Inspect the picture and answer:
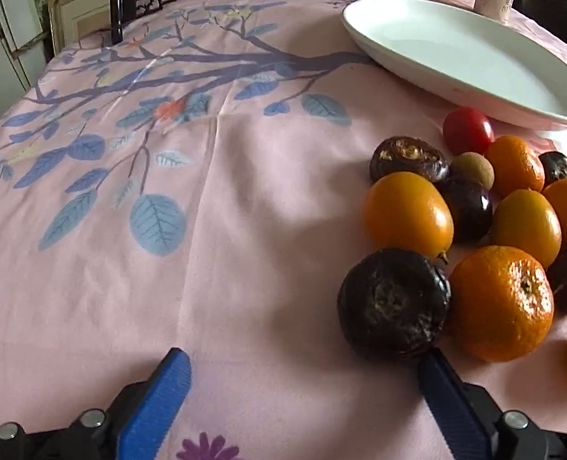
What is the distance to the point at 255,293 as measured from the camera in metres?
0.131

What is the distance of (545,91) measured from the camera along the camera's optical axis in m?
0.236

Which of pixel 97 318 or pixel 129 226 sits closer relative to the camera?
pixel 97 318

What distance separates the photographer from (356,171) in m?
0.171

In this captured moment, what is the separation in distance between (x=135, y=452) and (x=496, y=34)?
470 mm

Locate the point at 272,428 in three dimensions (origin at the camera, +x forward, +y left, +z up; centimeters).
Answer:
(9.7, 0.5, -6.6)

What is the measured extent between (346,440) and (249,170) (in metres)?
0.135

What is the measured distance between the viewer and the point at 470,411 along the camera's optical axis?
0.068 m

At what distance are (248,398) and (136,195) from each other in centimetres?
12.2

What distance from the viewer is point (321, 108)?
208 mm

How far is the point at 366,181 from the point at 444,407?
0.115 meters

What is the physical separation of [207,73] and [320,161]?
0.150 metres

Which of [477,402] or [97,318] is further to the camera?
[97,318]

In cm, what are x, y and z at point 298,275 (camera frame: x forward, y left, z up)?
(13.5, -0.6, -1.9)

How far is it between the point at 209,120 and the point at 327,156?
0.083 meters

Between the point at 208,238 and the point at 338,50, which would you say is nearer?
the point at 208,238

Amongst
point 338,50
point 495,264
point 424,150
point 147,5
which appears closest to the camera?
point 495,264

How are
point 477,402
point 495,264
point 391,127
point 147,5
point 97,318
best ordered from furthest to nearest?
point 147,5
point 391,127
point 97,318
point 495,264
point 477,402

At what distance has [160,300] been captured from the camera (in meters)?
0.131

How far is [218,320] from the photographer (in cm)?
12.5

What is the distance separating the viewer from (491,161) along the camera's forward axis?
0.489ft

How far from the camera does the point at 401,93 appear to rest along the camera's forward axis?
218 millimetres

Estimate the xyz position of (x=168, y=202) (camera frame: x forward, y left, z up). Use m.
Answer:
(0.164, 0.059, 0.015)
